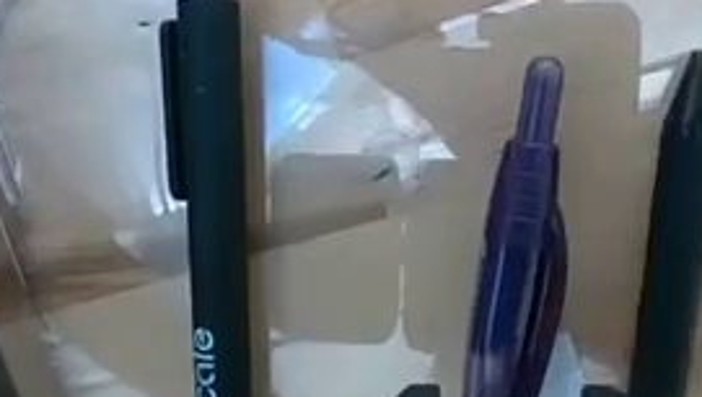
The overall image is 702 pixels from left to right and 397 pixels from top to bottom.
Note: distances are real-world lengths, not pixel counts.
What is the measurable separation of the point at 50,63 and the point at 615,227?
106 mm

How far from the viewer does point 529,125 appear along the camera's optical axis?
5.45 inches

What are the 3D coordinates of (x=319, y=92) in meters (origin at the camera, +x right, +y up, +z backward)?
(-0.005, 0.018, -0.151)

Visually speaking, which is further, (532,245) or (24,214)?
(24,214)

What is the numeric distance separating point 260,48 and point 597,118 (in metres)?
0.06

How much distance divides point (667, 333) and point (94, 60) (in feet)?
0.37

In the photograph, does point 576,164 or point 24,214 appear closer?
point 576,164

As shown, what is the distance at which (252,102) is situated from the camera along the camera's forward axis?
0.505 feet

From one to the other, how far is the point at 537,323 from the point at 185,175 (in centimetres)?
6.6

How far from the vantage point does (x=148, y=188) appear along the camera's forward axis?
6.35 inches

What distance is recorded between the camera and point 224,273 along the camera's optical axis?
151 mm

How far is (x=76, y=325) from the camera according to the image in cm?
16.8

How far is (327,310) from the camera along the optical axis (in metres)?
0.15

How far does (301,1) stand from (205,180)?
1.37 inches

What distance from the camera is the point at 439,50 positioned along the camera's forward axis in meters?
0.14

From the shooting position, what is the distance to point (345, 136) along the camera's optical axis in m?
0.15

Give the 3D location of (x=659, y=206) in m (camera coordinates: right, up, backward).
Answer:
(0.052, -0.001, -0.136)

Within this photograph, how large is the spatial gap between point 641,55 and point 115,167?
3.79 inches

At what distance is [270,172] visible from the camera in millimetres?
155

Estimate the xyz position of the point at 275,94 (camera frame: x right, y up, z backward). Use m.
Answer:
(-0.013, 0.018, -0.153)

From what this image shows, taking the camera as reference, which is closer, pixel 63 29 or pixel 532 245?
pixel 532 245
